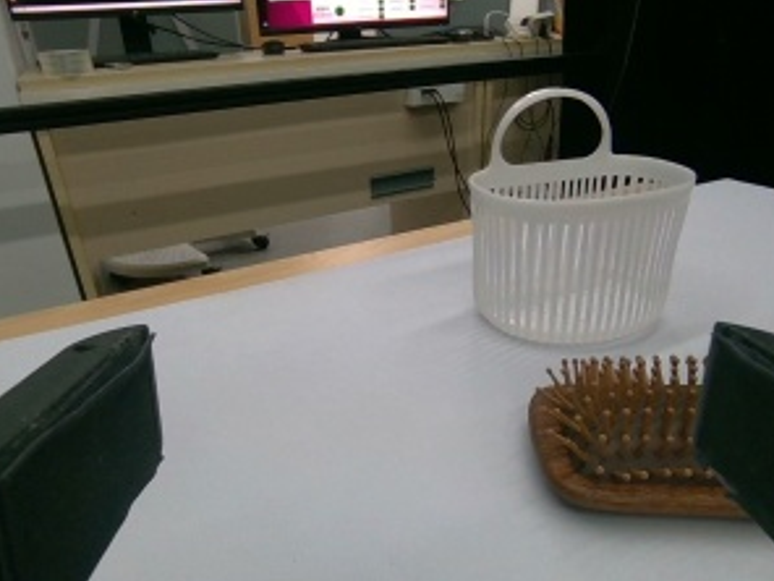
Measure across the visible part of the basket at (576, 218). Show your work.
Actual size ≈ 12.4 cm
Edges: (470, 195), (676, 245)
Apparent size = √((676 − 470)² + (245 − 195)²) = 212 px
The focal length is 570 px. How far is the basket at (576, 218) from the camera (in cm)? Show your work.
Distance from the camera = focal length × actual size / apparent size = 570 × 12.4 / 212 = 33.3 cm
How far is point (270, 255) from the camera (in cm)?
212.1
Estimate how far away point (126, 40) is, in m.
1.646
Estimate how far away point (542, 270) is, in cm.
32.8
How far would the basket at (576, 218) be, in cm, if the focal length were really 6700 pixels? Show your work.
Distance from the camera = focal length × actual size / apparent size = 6700 × 12.4 / 212 = 391.9 cm
